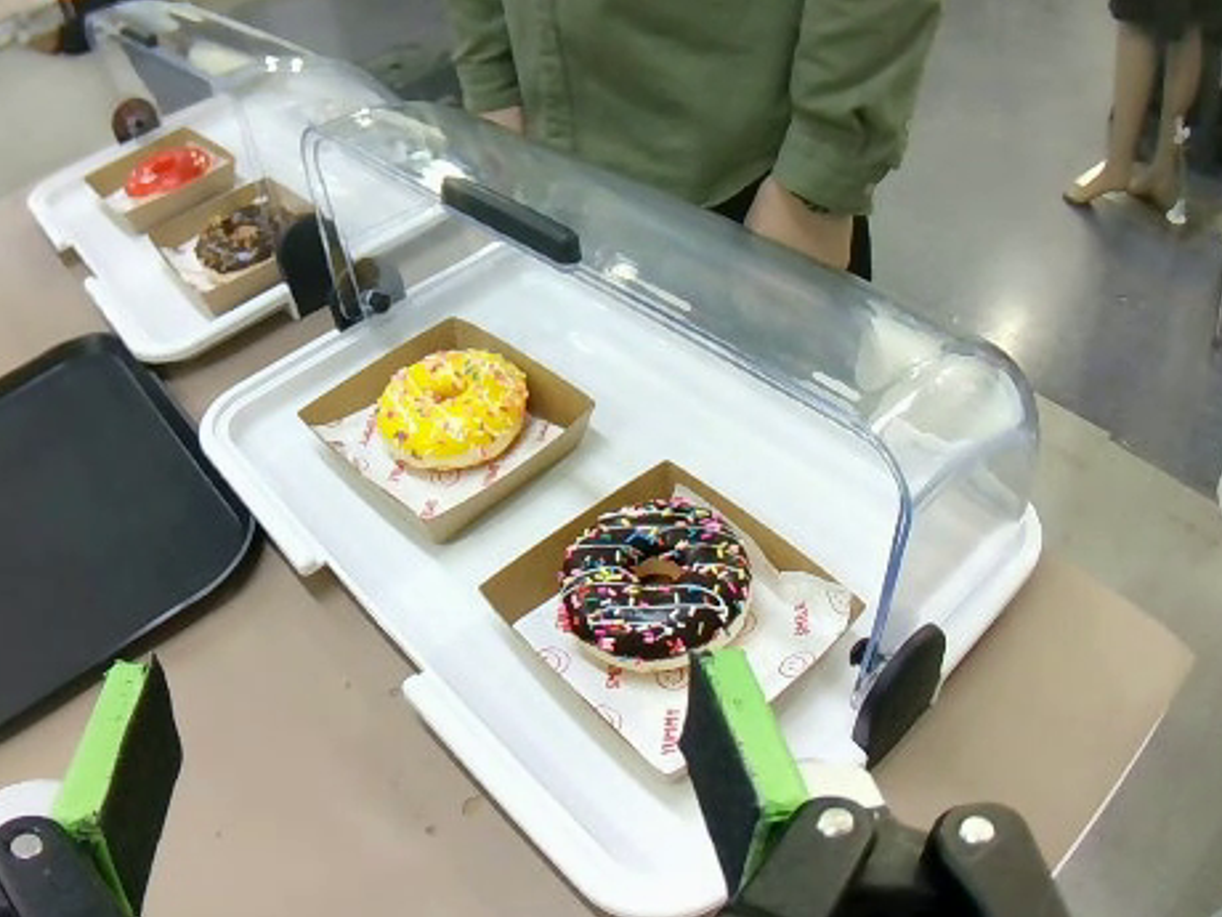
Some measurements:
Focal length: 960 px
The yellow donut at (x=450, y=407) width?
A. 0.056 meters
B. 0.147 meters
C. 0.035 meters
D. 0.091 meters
D
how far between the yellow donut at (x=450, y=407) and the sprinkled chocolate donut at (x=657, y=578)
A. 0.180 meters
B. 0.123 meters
A
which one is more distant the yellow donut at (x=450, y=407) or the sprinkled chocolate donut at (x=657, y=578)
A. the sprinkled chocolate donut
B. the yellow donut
B
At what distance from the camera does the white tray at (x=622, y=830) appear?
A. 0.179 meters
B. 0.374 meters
B
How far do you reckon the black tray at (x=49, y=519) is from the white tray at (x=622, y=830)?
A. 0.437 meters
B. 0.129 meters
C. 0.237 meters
A
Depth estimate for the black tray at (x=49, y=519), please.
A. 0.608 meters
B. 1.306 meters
A
